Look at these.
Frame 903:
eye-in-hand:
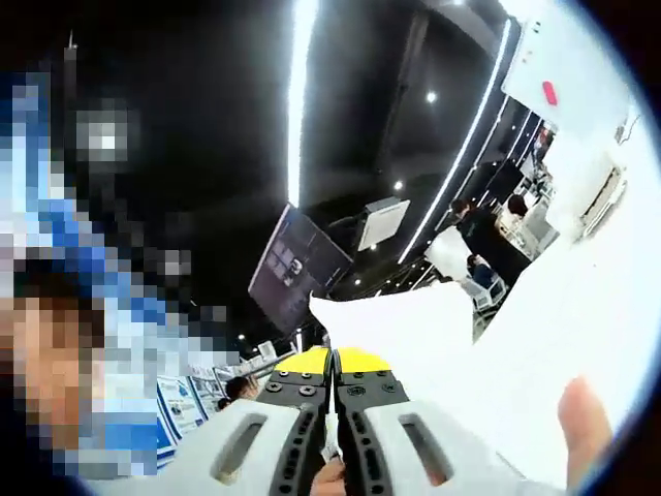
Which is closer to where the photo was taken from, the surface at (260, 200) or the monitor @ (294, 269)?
the monitor @ (294, 269)
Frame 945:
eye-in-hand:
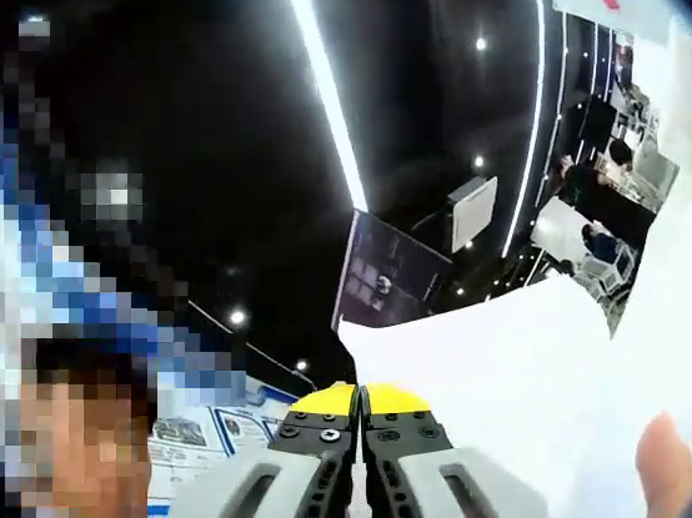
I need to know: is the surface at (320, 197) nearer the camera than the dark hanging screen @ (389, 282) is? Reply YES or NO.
NO
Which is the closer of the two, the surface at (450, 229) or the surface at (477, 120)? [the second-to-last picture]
the surface at (477, 120)
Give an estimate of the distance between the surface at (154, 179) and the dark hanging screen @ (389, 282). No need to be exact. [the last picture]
about 6 ft
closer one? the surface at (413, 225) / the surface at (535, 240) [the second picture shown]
the surface at (413, 225)
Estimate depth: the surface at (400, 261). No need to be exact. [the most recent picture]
about 3 ft
